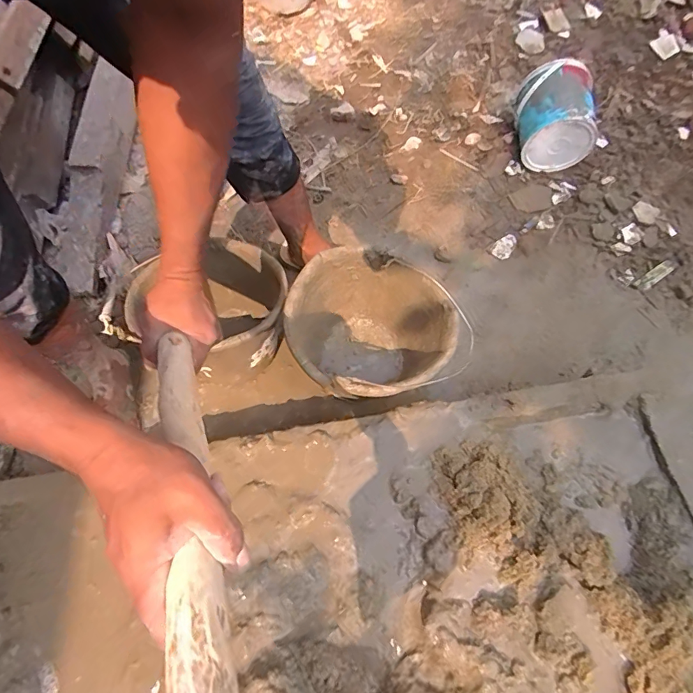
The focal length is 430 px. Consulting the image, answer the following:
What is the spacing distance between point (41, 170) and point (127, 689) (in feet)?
4.016

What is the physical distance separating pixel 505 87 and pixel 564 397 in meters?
1.015

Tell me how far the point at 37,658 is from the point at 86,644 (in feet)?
0.241

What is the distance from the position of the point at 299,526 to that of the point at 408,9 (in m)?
1.644

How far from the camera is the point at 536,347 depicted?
0.963 metres

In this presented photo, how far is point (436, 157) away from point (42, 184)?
1.069 metres

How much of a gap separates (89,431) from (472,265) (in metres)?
0.964

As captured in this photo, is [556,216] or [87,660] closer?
[87,660]

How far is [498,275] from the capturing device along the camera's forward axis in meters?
1.074

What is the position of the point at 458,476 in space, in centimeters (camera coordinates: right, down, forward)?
(17.7, 20.7, 68.8)

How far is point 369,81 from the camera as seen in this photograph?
53.32 inches

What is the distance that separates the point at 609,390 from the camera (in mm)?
777

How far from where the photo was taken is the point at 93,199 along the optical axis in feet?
3.499

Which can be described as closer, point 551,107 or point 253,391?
point 253,391

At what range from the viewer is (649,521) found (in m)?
0.735

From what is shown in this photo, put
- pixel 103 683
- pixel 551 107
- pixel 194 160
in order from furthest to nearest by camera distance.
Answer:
1. pixel 551 107
2. pixel 103 683
3. pixel 194 160

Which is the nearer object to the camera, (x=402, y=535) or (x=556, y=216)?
(x=402, y=535)

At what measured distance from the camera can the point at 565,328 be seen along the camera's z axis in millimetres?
988

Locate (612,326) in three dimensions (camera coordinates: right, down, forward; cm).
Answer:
(59.3, -4.3, 99.4)

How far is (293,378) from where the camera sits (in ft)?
3.061

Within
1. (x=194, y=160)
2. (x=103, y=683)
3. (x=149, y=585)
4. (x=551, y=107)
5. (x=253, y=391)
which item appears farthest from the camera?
(x=551, y=107)

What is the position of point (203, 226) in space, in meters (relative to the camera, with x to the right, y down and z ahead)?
(-0.151, -0.125, 0.457)

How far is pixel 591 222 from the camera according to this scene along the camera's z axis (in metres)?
1.104
